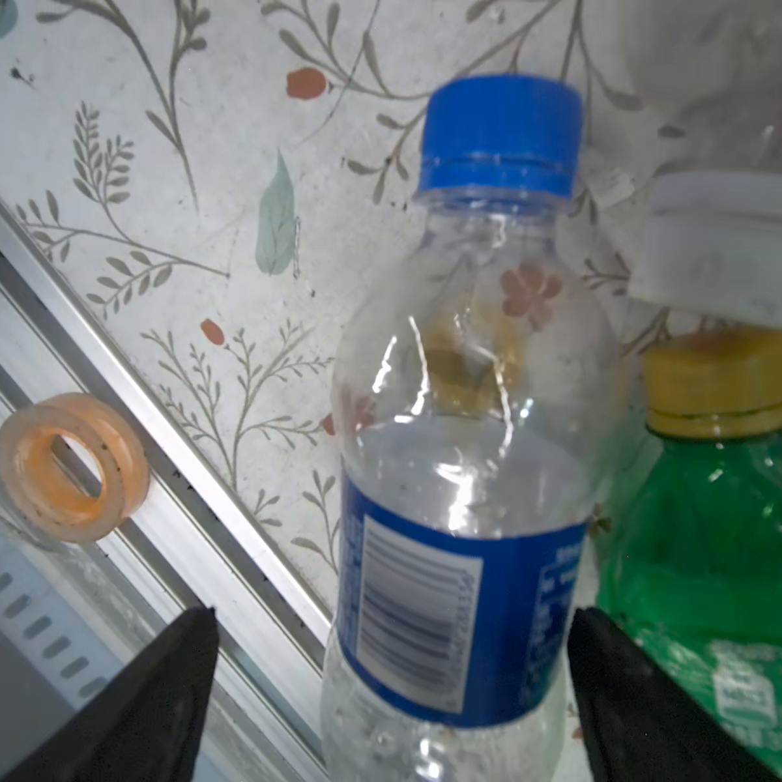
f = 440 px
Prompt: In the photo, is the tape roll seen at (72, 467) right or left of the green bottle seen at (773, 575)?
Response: Left

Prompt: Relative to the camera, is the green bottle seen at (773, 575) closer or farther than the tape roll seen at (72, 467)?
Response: Closer

